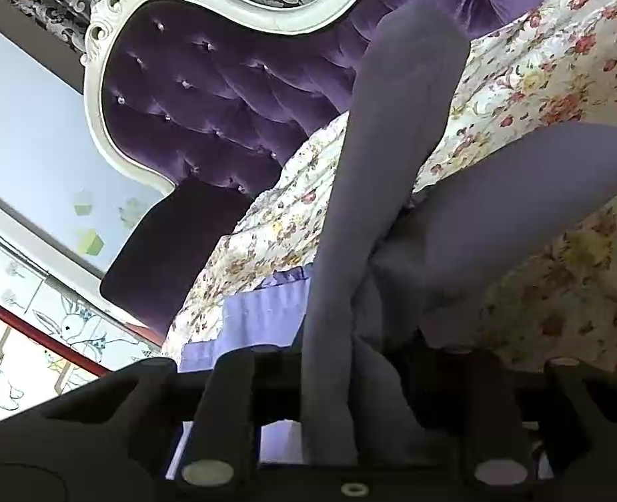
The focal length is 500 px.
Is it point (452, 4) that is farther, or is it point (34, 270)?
point (34, 270)

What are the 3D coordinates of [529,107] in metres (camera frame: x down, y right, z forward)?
(-0.109, 0.169, 0.341)

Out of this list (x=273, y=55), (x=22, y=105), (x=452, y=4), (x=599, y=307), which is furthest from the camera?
(x=22, y=105)

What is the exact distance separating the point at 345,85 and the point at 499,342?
1.942 ft

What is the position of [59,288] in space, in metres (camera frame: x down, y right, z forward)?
(0.124, -0.760, 1.371)

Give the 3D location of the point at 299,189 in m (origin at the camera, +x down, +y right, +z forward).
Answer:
(-0.091, -0.014, 0.729)

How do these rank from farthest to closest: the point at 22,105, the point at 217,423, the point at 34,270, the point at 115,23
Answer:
the point at 34,270 → the point at 22,105 → the point at 115,23 → the point at 217,423

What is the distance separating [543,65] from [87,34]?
0.953 m

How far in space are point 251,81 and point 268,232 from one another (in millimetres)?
312

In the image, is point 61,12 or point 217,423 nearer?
point 217,423

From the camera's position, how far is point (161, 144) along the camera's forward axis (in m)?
0.982

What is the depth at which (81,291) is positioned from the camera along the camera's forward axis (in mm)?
1104

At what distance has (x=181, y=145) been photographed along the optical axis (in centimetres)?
97.6

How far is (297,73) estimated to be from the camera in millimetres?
786

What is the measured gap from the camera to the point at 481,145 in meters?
0.372

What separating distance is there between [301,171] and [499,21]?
0.399 m

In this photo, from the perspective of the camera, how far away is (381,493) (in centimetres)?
5.6

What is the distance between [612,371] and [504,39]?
0.387 meters

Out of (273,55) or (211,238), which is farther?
(211,238)

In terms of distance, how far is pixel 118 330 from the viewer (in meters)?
1.480

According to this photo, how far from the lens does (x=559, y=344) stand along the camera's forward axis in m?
0.210

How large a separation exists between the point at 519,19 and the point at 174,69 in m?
0.657

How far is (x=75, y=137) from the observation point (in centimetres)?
109.1
